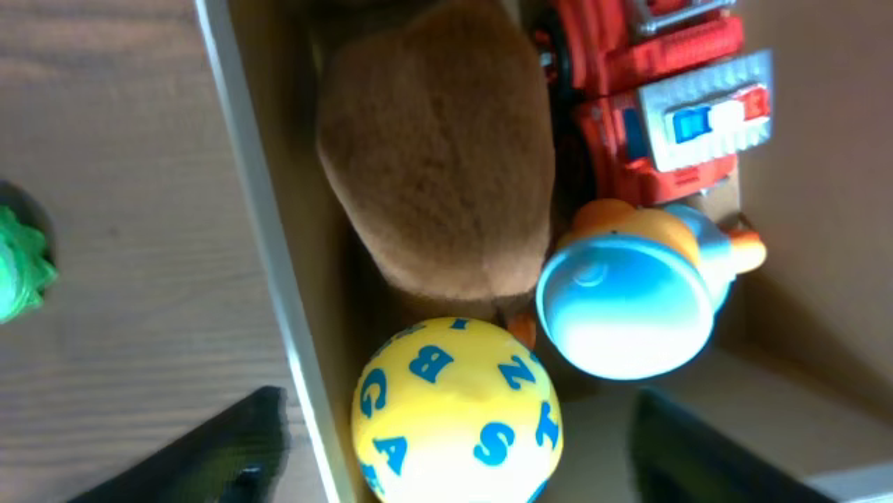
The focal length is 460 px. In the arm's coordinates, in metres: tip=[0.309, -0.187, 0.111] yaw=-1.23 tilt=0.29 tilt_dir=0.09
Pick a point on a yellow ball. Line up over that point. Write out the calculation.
Yellow ball: pixel (456, 412)
Where the gripper would land: (438, 356)
Offset right in the image ≈ 0.005 m
Offset up in the image ≈ -0.011 m
Image right, in the arm's axes = (cos(yaw), sin(yaw)) = (cos(-1.23), sin(-1.23)) = (0.334, -0.942)
Image up, in the arm's axes = (-sin(yaw), cos(yaw)) = (0.942, 0.334)
Move = offset right × image right + offset up × image up = 0.005 × (0.334, -0.942) + (-0.011) × (0.942, 0.334) = (-0.009, -0.008) m
Target = tip + move = (0.309, -0.187) + (-0.009, -0.008) = (0.300, -0.195) m
Distance to move = √((-0.009)² + (-0.008)²) = 0.012 m
Already lined up (within 0.02 m)? 0.012 < 0.02, so yes
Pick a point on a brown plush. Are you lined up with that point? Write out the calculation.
Brown plush: pixel (438, 155)
Where the gripper would land: (438, 356)
Offset right in the image ≈ 0.000 m
Offset up in the image ≈ 0.054 m
Image right, in the arm's axes = (cos(yaw), sin(yaw)) = (cos(-1.23), sin(-1.23)) = (0.334, -0.942)
Image up, in the arm's axes = (-sin(yaw), cos(yaw)) = (0.942, 0.334)
Move = offset right × image right + offset up × image up = 0.000 × (0.334, -0.942) + 0.054 × (0.942, 0.334) = (0.051, 0.018) m
Target = tip + move = (0.309, -0.187) + (0.051, 0.018) = (0.360, -0.169) m
Distance to move = √(0.051² + 0.018²) = 0.054 m
Lined up (within 0.02 m)? 0.054 ≥ 0.02, so no
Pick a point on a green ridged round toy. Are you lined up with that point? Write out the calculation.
Green ridged round toy: pixel (25, 271)
Where the gripper would land: (438, 356)
Offset right in the image ≈ -0.171 m
Offset up in the image ≈ 0.006 m
Image right, in the arm's axes = (cos(yaw), sin(yaw)) = (cos(-1.23), sin(-1.23)) = (0.334, -0.942)
Image up, in the arm's axes = (-sin(yaw), cos(yaw)) = (0.942, 0.334)
Move = offset right × image right + offset up × image up = -0.171 × (0.334, -0.942) + 0.006 × (0.942, 0.334) = (-0.051, 0.163) m
Target = tip + move = (0.309, -0.187) + (-0.051, 0.163) = (0.258, -0.024) m
Distance to move = √((-0.051)² + 0.163²) = 0.171 m
Lined up (within 0.02 m)? 0.171 ≥ 0.02, so no
